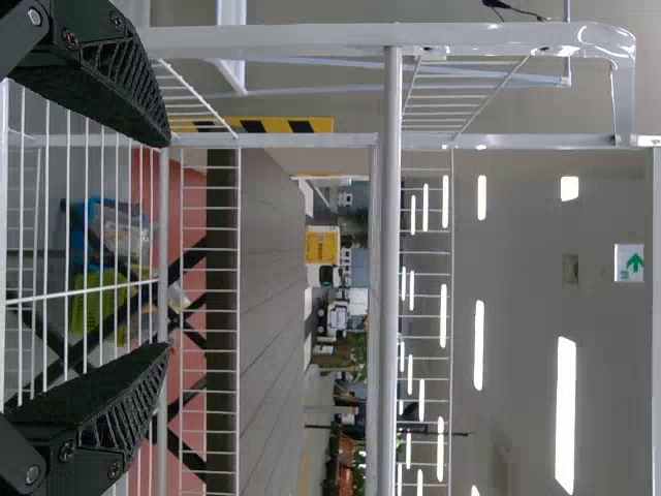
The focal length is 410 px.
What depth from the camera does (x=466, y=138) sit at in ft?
1.700

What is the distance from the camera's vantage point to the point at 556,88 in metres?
1.467

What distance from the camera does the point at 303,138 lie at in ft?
1.695

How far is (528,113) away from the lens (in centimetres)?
147.7
